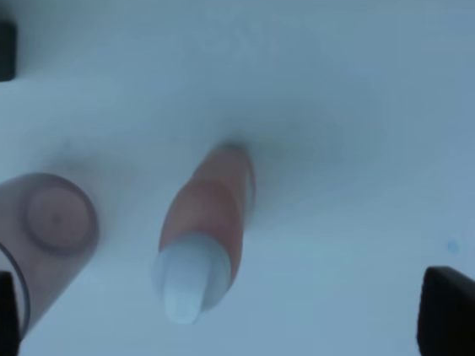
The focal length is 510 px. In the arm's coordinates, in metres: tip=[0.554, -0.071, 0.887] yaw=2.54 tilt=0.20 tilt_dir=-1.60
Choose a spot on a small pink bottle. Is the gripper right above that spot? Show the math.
Small pink bottle: pixel (198, 260)
Going straight down, the gripper lands at: (239, 195)
Offset right in the image ≈ -0.012 m
Offset up in the image ≈ -0.008 m
Image right, in the arm's axes = (cos(yaw), sin(yaw)) = (cos(2.54), sin(2.54)) = (-0.824, 0.566)
Image up, in the arm's axes = (-sin(yaw), cos(yaw)) = (-0.566, -0.824)
Move = offset right × image right + offset up × image up = -0.012 × (-0.824, 0.566) + (-0.008) × (-0.566, -0.824) = (0.014, 0.000) m
New position = tip + move = (0.554, -0.071) + (0.014, 0.000) = (0.568, -0.071) m
Length of the move = √(0.014² + 0.000²) = 0.014 m
Lined up (within 0.02 m)? 0.014 < 0.02, so yes
